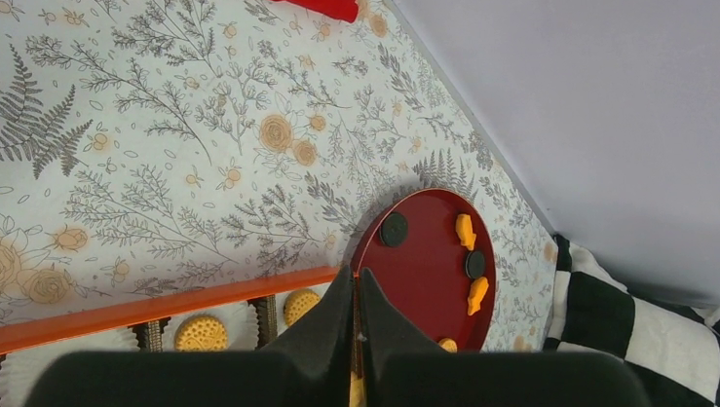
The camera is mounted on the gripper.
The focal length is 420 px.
How far from the camera would you say pixel 21,363 is? A rough figure will do.
Its depth is about 0.30 m.

How much larger is the depth of pixel 406,184 than that of pixel 238,46? A rough figure will do.
Roughly 0.16 m.

From where this photo was taken, how far away is pixel 440,95? A rough figure will do.
It's 0.62 m away.

How far into the scene is pixel 641,334, counting from the camera? A rough figure will do.
Roughly 0.74 m.

